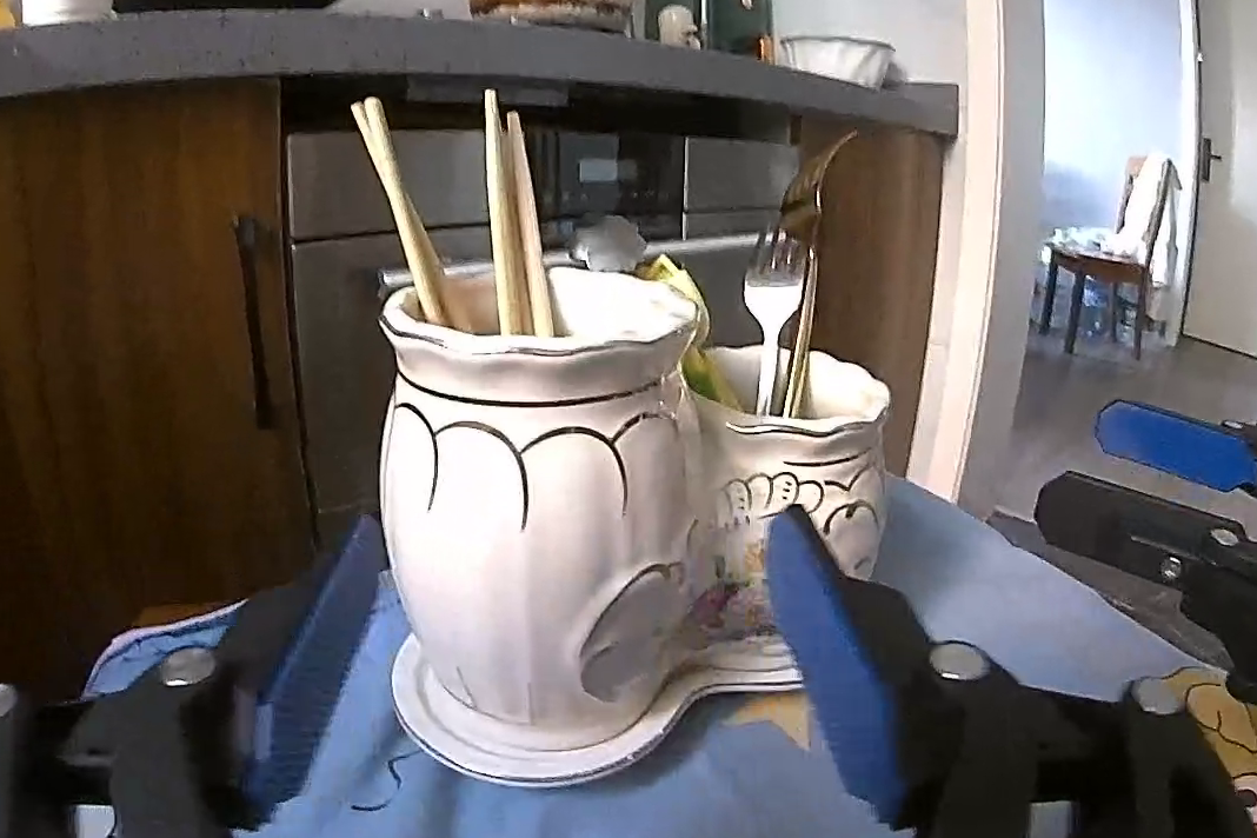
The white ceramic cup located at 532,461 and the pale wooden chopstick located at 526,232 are 88 millimeters apart.
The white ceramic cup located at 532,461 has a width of 82 millimeters.
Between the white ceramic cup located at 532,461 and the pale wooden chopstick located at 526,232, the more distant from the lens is the pale wooden chopstick.
